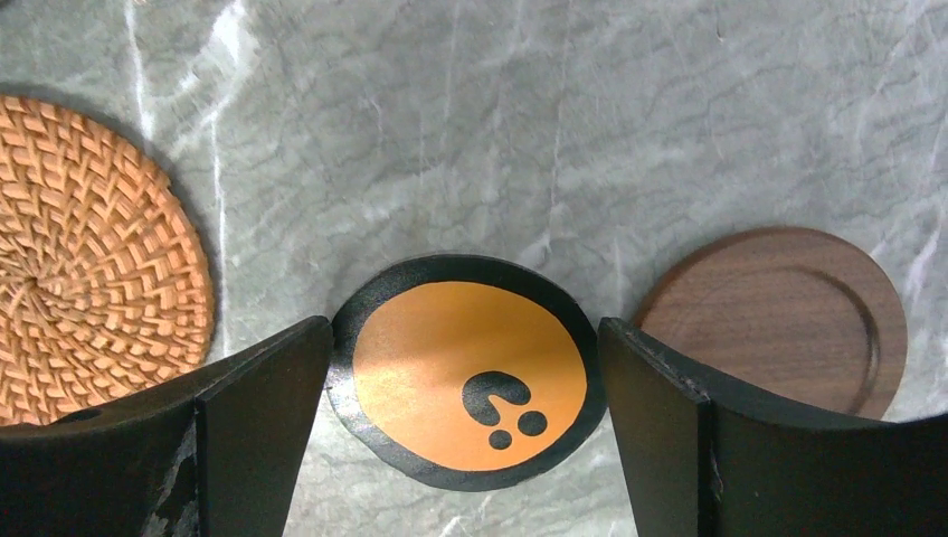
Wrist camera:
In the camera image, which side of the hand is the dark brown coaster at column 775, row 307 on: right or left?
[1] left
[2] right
2
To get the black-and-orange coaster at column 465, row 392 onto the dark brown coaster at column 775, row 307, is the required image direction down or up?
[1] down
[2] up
2
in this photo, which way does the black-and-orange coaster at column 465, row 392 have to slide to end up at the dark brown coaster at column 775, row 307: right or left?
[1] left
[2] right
2
